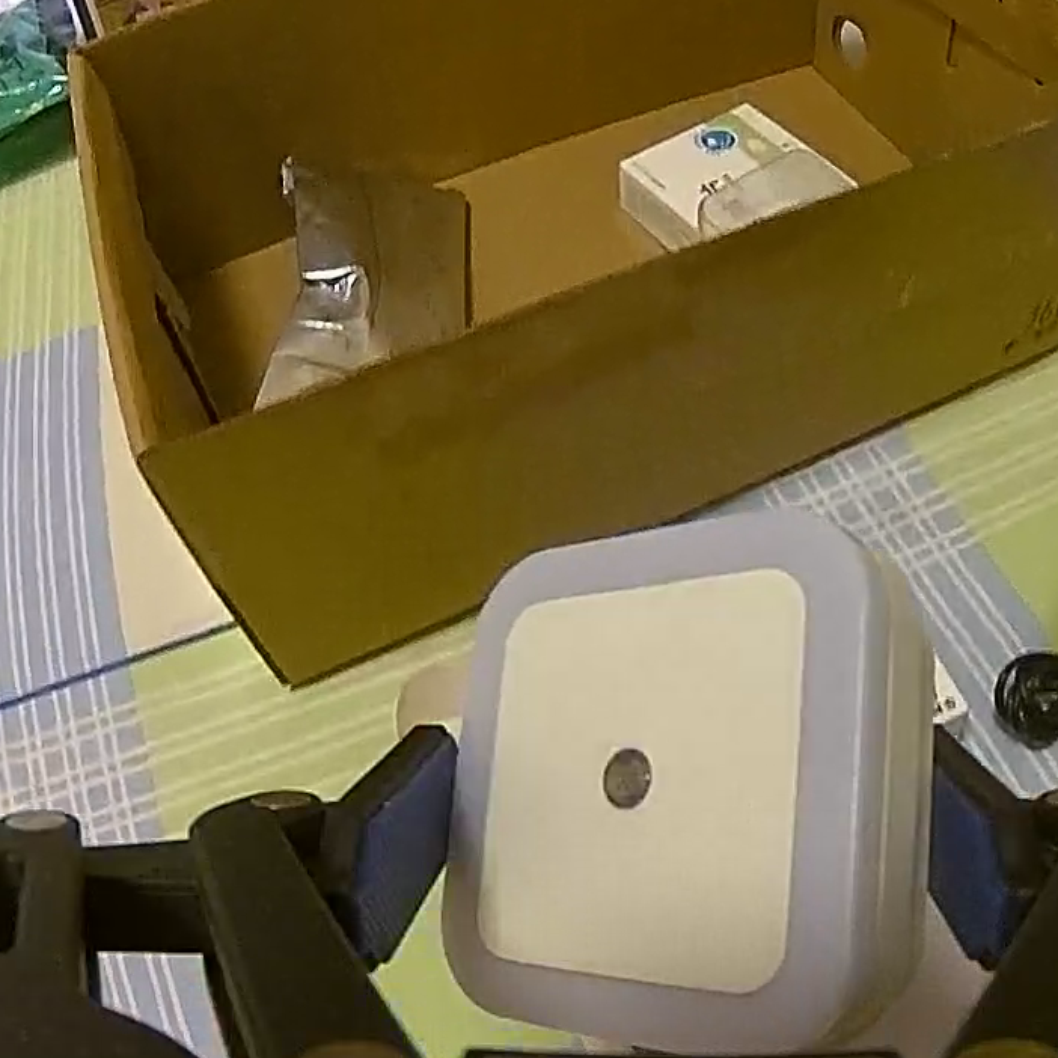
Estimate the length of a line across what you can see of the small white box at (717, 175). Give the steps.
Real size ≈ 8.4 cm
Opposite edges: (621, 210), (805, 144)
Apparent size = sqrt((805 - 621)^2 + (210 - 144)^2) = 195 px
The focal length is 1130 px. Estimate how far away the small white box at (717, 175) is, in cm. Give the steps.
Distance = focal length * real size / apparent size = 1130 * 8.4 / 195 = 48.7 cm
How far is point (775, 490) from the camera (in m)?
0.401
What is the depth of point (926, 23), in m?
0.438
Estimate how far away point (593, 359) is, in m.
0.296
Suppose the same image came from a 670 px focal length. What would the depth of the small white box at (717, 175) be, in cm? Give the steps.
Distance = focal length * real size / apparent size = 670 * 8.4 / 195 = 28.9 cm
